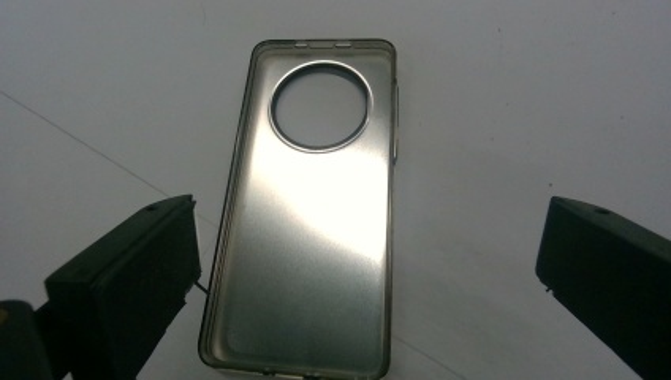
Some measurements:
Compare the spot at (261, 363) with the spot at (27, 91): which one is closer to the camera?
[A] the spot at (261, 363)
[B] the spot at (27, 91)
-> [A] the spot at (261, 363)
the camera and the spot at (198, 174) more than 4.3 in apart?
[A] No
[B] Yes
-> [B] Yes
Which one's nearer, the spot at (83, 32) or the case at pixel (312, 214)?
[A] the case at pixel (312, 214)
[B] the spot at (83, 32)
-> [A] the case at pixel (312, 214)
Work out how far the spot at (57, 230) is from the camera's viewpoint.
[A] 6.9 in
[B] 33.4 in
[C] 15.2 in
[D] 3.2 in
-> [A] 6.9 in
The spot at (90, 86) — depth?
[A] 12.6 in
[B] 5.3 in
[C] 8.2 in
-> [C] 8.2 in
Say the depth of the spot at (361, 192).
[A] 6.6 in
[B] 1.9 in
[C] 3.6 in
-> [A] 6.6 in
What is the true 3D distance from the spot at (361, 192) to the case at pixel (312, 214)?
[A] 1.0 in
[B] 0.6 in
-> [A] 1.0 in
